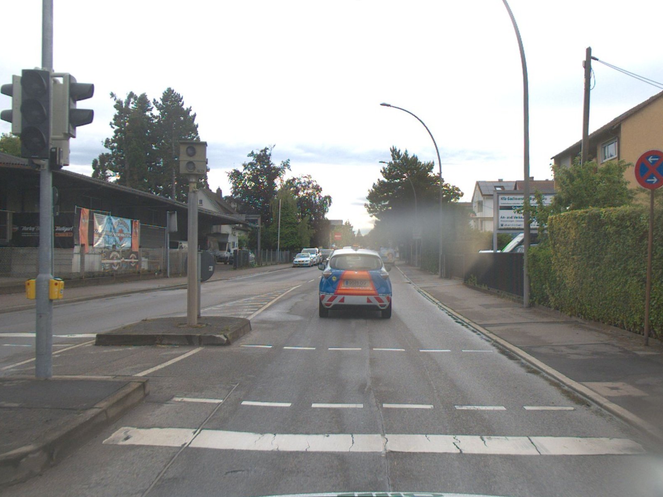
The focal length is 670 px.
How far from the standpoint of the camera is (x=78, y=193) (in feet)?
102

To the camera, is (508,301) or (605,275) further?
(508,301)

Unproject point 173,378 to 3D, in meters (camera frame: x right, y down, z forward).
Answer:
(-1.87, 1.48, 8.03)

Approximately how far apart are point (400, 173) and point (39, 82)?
69548mm

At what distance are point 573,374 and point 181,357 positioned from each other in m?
5.36

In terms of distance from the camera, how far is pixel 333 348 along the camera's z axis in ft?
35.9

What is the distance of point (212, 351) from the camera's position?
10.2m

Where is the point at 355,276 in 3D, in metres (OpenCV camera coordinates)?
(0.54, 0.60, 14.82)

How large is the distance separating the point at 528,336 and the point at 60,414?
872cm

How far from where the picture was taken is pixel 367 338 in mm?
12285

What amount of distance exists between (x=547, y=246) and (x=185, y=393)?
12.0 m

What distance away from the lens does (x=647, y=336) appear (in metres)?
10.4

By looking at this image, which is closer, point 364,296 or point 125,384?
point 125,384

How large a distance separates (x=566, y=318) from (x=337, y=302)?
5.19 metres

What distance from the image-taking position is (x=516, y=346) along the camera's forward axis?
1078 centimetres

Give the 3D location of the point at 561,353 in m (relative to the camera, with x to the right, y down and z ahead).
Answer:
(3.45, 1.50, 9.92)

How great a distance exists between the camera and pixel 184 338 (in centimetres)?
1057

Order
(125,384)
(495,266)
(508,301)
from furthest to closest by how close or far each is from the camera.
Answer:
(495,266)
(508,301)
(125,384)

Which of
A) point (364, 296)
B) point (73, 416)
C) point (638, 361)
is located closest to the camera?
point (73, 416)

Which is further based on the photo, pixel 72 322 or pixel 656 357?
pixel 72 322

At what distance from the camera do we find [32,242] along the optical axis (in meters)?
27.1

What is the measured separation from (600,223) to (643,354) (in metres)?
3.50

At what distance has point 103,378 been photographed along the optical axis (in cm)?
800
